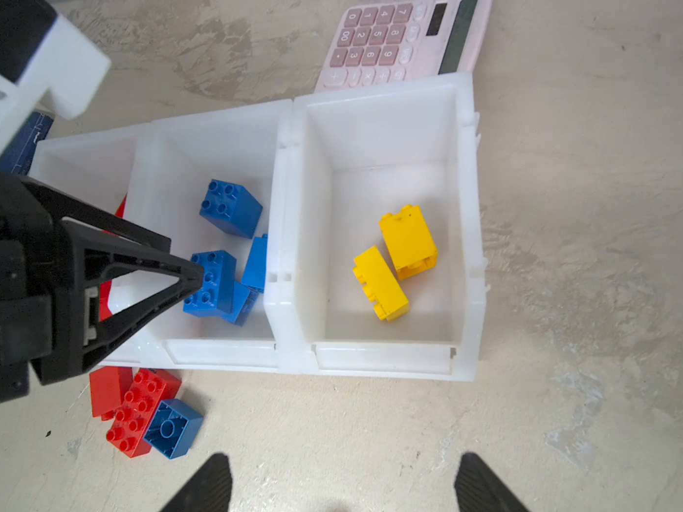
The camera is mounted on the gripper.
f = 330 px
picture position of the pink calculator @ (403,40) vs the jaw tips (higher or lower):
higher
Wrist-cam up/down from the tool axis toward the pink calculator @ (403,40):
up
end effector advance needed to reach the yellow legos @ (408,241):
16.6 centimetres
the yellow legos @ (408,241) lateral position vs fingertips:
5.0 centimetres to the right
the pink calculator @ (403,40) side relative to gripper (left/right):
right
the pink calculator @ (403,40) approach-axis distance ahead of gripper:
29.1 centimetres
